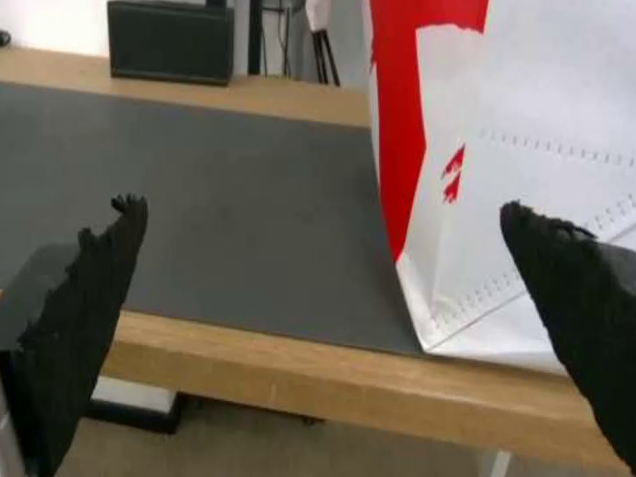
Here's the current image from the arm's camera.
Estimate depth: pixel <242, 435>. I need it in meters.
1.279 m
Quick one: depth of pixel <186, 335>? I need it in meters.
0.258 m
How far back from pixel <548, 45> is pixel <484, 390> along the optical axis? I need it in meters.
0.053 m
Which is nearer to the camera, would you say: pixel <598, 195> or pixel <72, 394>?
Pixel <72, 394>
